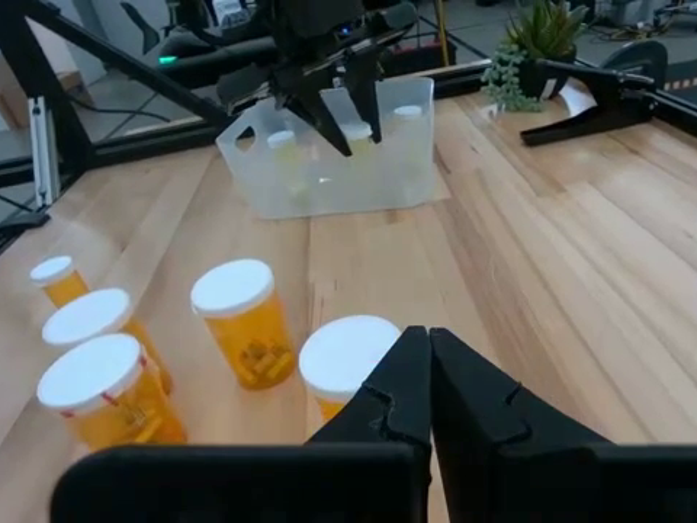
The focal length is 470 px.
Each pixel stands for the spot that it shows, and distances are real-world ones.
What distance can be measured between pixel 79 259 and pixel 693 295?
1.696 feet

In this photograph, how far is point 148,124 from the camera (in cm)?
75.9

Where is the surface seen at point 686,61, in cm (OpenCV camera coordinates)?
(245.2, -145.2, 319.0)

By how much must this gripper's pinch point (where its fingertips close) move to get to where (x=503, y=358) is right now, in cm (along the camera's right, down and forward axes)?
(7.0, 3.7, 15.7)

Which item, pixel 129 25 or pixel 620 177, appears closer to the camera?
pixel 620 177

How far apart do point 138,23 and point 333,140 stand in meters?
4.029

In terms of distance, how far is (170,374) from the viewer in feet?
1.026

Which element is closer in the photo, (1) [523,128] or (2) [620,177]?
(2) [620,177]

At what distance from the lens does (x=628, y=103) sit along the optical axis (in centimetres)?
47.8

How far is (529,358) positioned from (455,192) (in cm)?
21.7

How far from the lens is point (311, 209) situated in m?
0.451

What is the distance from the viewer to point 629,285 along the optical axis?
29.1 centimetres

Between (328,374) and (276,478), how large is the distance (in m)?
0.158

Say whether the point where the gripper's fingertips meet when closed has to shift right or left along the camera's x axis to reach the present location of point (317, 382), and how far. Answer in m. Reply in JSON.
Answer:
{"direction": "left", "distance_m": 0.032}

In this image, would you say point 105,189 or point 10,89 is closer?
point 105,189

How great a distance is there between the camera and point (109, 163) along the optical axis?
2.324ft

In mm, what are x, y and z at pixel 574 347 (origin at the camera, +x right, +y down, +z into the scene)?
(130, 50, 260)

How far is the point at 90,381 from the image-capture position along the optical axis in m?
0.222

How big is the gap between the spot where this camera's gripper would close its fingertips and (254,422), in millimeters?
187

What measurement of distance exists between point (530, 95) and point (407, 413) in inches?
24.00

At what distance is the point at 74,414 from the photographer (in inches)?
8.55

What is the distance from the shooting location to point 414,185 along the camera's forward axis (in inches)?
16.65

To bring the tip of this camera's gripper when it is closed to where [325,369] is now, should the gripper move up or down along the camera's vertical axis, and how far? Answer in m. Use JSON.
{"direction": "down", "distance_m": 0.025}

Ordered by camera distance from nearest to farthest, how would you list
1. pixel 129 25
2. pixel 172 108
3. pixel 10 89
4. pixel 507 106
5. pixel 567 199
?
pixel 567 199
pixel 507 106
pixel 172 108
pixel 10 89
pixel 129 25

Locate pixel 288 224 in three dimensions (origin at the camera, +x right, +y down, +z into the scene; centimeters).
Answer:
(-5.6, -3.5, 45.3)

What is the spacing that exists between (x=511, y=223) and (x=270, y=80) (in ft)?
0.761

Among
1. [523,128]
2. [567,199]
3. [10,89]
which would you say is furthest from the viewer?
[10,89]
